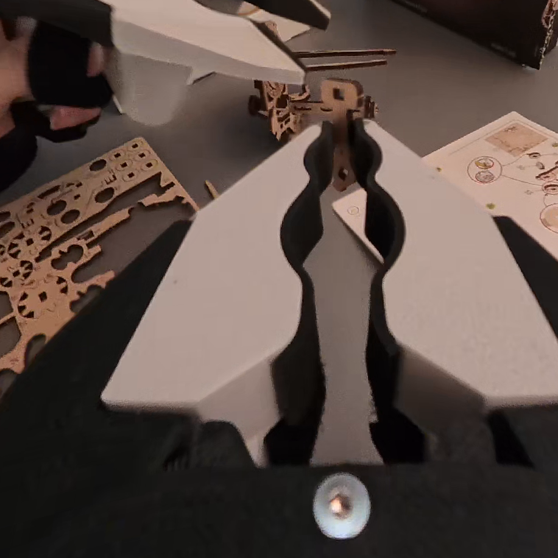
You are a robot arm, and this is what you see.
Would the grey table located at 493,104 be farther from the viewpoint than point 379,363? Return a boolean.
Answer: true
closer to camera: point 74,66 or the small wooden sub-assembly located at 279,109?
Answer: point 74,66
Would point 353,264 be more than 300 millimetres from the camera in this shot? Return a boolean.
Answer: false
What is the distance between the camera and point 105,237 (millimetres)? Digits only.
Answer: 291
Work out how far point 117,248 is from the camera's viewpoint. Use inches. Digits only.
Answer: 11.2
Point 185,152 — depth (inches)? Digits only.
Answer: 12.6
